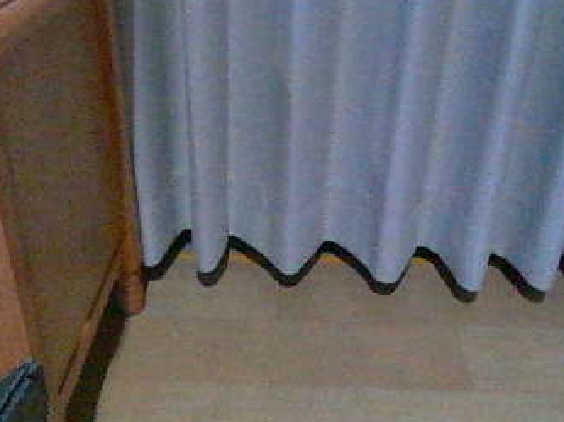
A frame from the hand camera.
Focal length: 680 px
Query: whether the point at (5,241) is farther from the viewer than the point at (419,212)
Reply YES or NO.
Result: NO
Query: Given the point at (116,180) and the point at (12,172), return the one closer to the camera.
Result: the point at (12,172)
Query: what's the real distance the point at (436,221) to the point at (558,283)
Result: about 24.3 centimetres
Query: Depth to the point at (558,283), please.
Result: about 107.7 centimetres
